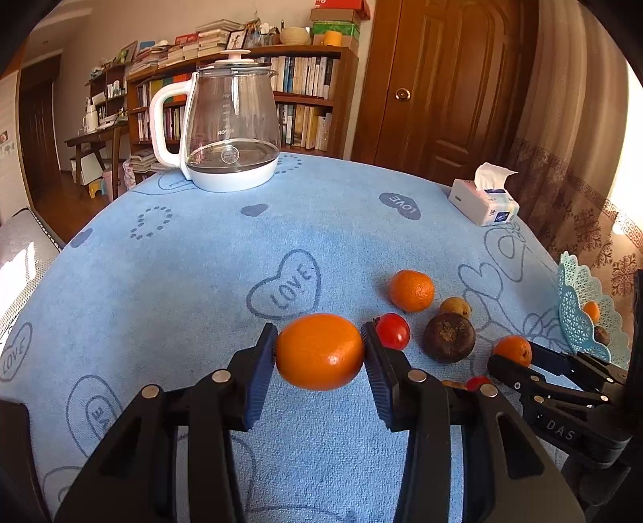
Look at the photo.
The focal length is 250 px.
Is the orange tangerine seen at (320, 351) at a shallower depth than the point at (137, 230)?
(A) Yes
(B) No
(A)
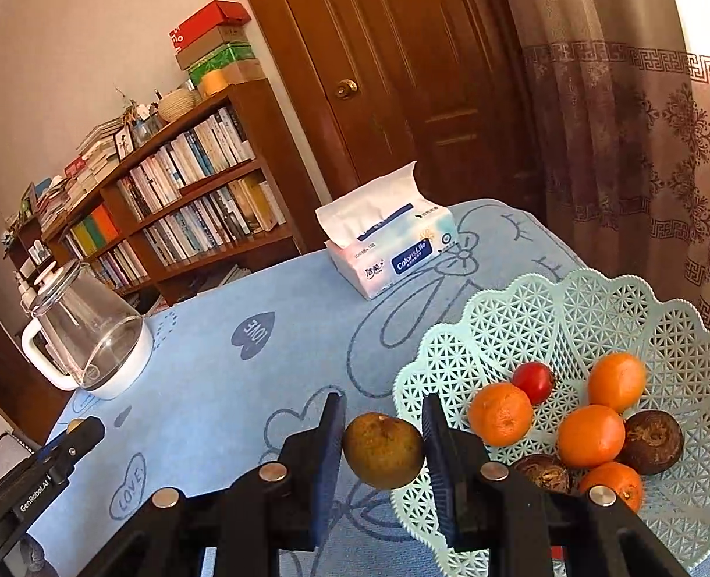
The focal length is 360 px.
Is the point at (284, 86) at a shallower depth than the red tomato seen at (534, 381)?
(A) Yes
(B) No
(B)
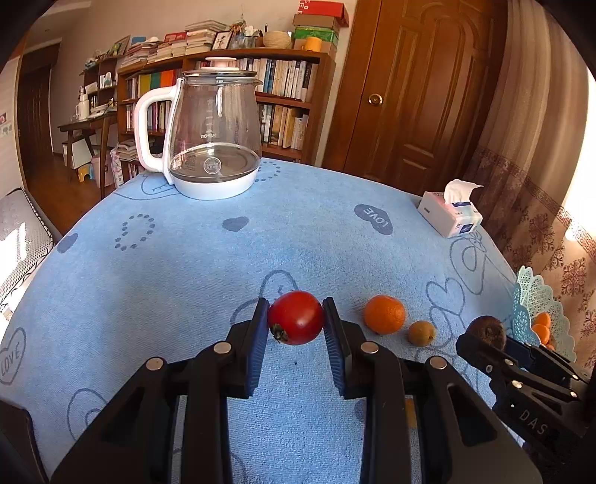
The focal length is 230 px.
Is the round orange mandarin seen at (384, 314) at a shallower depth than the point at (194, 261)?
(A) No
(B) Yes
(B)
